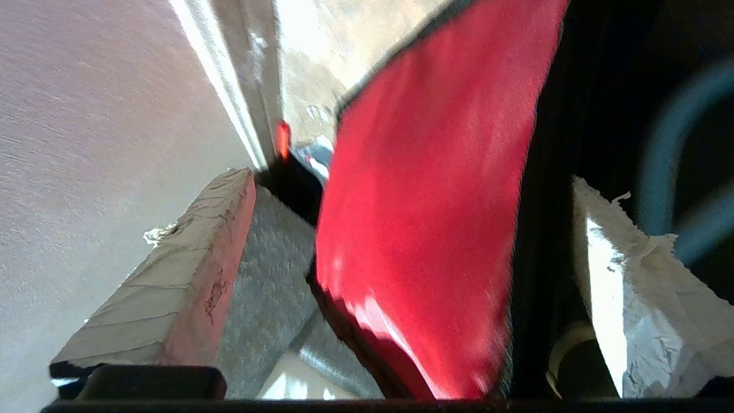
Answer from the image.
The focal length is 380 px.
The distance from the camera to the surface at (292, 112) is 55.2 centimeters.
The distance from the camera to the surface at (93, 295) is 45.8 centimeters.
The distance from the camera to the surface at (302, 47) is 36.2 centimeters.
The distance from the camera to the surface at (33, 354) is 42.0 centimeters.
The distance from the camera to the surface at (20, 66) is 18.2 centimeters.
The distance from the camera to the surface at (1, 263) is 26.8 centimeters.
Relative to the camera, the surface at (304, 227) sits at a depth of 75.1 centimeters.
